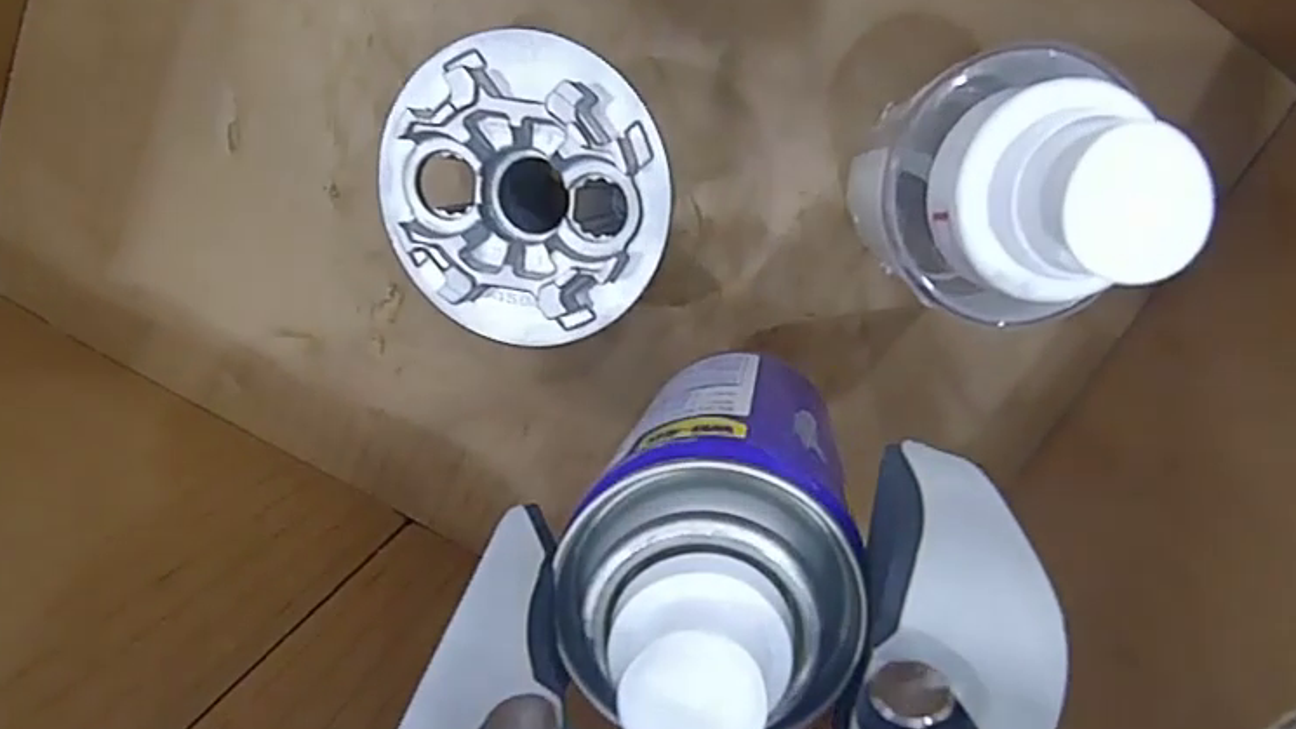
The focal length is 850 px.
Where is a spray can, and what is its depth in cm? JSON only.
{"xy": [708, 581], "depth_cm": 9.2}
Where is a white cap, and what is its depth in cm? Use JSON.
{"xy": [701, 651], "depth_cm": 8.3}
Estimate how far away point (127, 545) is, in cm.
19.2
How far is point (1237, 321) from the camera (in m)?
0.184
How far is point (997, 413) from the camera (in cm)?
23.2
